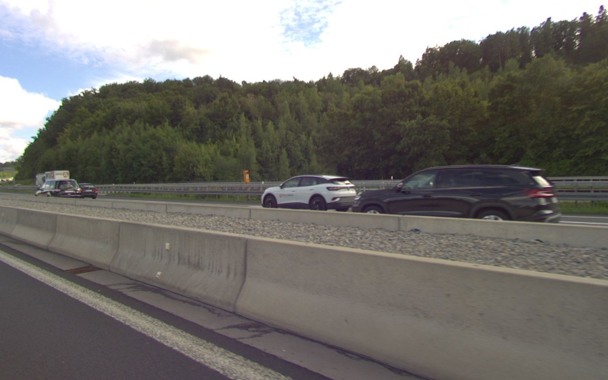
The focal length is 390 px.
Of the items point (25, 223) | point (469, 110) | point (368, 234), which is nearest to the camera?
point (368, 234)

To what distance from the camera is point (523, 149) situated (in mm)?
46498

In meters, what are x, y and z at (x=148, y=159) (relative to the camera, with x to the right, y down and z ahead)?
(-31.43, -5.94, 78.79)

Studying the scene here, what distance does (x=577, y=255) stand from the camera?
4.05 m

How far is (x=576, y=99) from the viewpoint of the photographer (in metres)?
40.1

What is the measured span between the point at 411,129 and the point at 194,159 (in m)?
46.4

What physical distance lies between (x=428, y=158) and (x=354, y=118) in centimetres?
1180

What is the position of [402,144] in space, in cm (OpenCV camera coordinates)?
(1102, -502, 4468)

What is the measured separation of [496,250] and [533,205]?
4.05m

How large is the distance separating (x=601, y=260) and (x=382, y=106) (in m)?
45.3

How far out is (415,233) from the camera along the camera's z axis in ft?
18.4

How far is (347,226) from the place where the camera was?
6766 mm

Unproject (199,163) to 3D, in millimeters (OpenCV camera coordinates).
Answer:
(-20054, -4862, 74880)

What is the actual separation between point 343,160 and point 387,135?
24.3 feet

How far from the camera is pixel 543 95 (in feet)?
149

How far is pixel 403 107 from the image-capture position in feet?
154

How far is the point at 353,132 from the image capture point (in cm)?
4770

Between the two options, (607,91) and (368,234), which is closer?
(368,234)

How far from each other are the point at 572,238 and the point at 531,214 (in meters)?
3.43

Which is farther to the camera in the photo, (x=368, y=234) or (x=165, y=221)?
(x=165, y=221)

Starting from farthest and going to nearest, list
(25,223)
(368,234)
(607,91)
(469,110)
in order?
1. (469,110)
2. (607,91)
3. (25,223)
4. (368,234)

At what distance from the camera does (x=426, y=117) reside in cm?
4607
